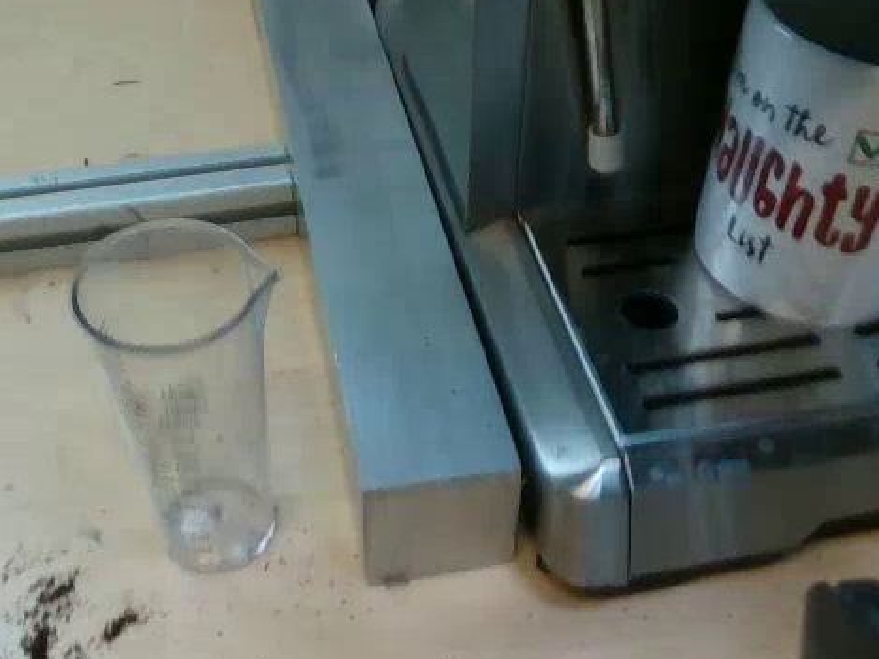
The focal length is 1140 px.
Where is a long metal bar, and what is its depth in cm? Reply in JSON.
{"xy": [388, 305], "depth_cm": 40.3}
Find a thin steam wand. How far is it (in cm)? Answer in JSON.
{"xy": [599, 61], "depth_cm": 37.6}
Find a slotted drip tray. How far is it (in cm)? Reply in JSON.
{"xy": [736, 371], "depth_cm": 37.1}
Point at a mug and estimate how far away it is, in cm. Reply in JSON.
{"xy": [831, 174], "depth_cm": 34.0}
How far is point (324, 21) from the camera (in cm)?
52.4
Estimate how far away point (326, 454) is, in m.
0.422
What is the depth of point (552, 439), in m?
0.357
